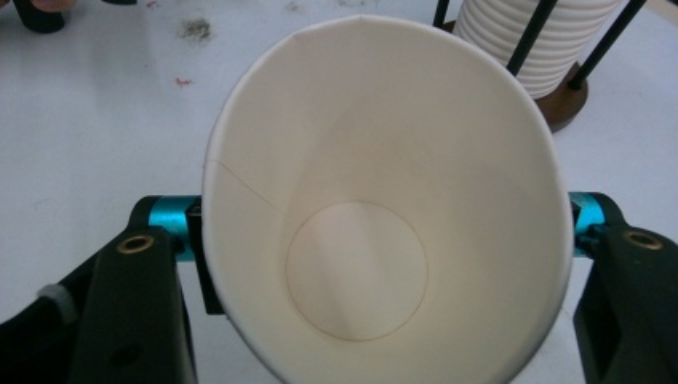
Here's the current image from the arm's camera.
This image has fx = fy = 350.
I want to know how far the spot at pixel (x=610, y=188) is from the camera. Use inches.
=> Approximately 7.3 inches.
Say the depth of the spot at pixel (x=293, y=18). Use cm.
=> Depth: 25.8 centimetres.
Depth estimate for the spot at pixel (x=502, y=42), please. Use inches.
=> That's 7.0 inches.
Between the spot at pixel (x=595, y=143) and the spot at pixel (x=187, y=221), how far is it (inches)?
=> approx 8.9 inches
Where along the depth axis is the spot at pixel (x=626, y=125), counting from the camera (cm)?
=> The camera is 21.0 centimetres from the spot at pixel (x=626, y=125).
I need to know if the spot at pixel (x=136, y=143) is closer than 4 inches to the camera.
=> no
